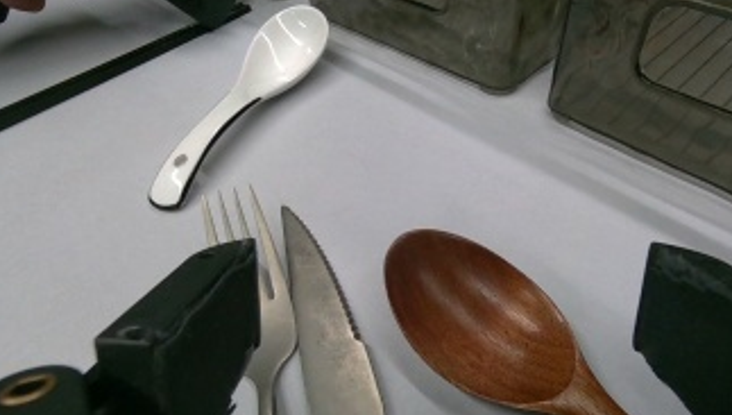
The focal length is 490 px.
Between the point at (465, 223) and the point at (488, 96), the nearer to the camera turns out to be the point at (465, 223).
The point at (28, 363) and the point at (379, 212) are 13 centimetres apart.
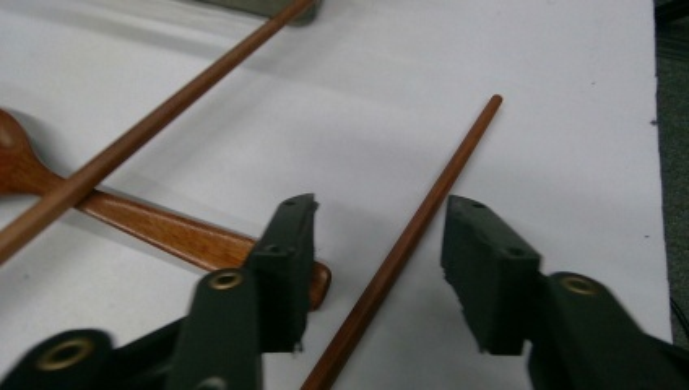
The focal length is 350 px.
Between the point at (184, 20) and the point at (21, 192), the nearer to the camera turns out to be the point at (21, 192).
The point at (408, 47) and the point at (21, 192) are 16 centimetres apart.
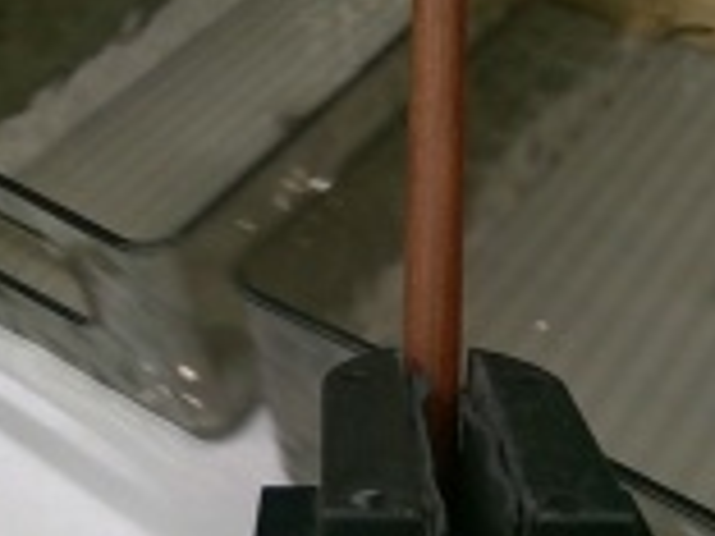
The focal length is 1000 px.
Between the point at (694, 464) and the point at (657, 277), the nearer to the camera turns out to be the point at (694, 464).
The point at (694, 464) and the point at (368, 43) are 23 centimetres apart.
